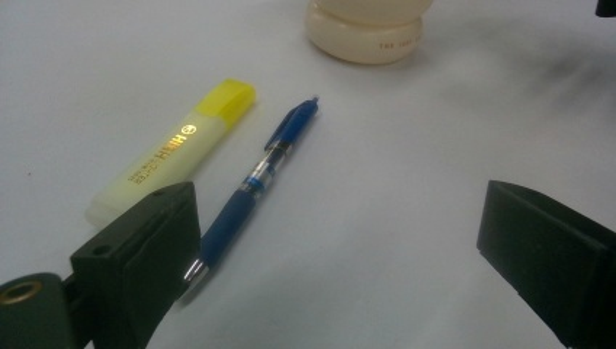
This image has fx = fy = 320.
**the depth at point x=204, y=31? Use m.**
0.278 m

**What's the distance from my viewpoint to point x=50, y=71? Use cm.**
22.0 cm

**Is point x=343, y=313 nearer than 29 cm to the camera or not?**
yes

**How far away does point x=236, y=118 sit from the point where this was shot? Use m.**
0.196 m

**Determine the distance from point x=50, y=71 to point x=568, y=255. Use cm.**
29.6 cm

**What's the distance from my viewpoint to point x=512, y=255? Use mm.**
79 mm

